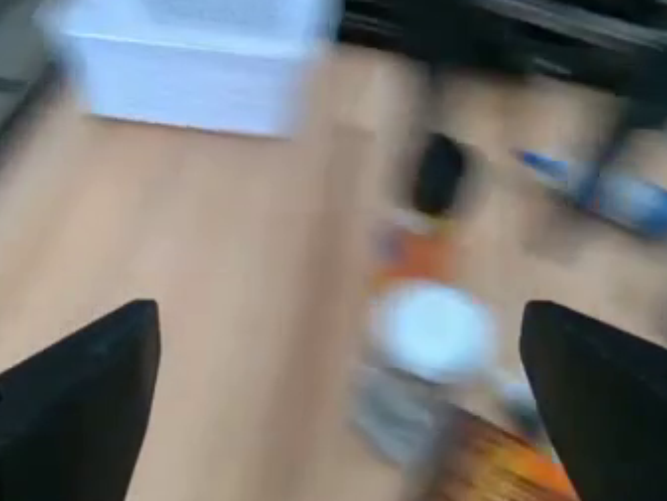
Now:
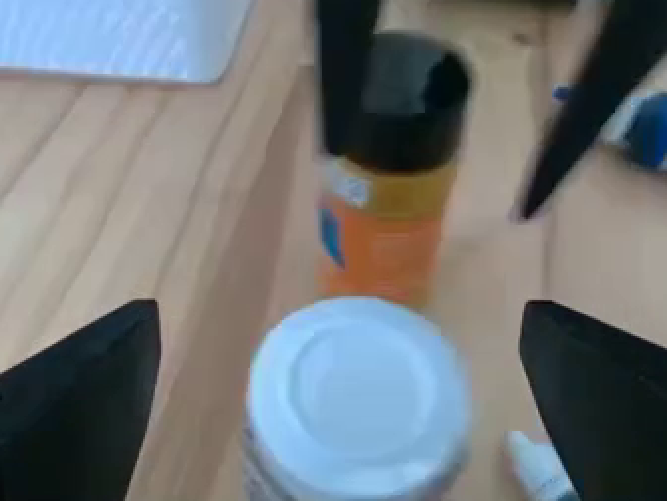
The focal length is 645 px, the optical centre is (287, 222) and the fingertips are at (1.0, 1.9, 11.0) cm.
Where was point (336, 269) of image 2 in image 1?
[395, 271]
